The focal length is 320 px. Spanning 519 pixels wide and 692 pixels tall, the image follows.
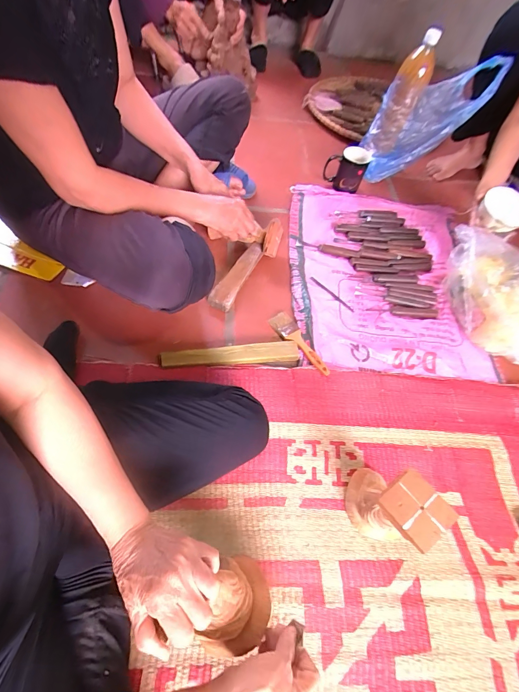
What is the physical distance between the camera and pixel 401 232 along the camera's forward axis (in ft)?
3.06

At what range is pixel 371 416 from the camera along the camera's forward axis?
0.64 meters

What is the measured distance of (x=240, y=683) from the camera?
29.8cm

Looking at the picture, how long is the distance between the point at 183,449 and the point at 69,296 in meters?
0.49

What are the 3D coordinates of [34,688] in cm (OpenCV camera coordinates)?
(-25.2, 38.3, 29.9)

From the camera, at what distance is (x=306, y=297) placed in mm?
763

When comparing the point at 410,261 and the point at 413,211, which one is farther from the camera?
the point at 413,211

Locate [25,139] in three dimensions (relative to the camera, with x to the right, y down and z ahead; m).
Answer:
(-0.341, -0.295, 0.464)

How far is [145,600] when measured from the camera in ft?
0.90

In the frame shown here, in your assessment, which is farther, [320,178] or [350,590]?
[320,178]

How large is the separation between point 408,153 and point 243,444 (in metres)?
0.91

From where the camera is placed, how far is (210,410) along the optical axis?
46.2cm

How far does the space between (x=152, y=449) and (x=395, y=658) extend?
0.47 meters

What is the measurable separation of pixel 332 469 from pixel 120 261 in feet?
1.65

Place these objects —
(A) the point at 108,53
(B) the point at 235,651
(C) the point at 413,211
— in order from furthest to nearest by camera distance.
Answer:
(C) the point at 413,211, (A) the point at 108,53, (B) the point at 235,651

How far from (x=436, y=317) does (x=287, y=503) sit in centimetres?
54.9

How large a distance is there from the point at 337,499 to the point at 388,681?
0.800 feet

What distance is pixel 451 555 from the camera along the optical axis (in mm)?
522

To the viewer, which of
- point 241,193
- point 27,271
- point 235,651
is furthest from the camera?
point 241,193

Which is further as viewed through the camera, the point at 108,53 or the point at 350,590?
the point at 108,53

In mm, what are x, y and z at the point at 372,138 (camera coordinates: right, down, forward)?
(299, -560, 965)

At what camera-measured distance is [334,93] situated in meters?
1.21

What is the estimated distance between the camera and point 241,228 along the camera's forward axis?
0.70 m
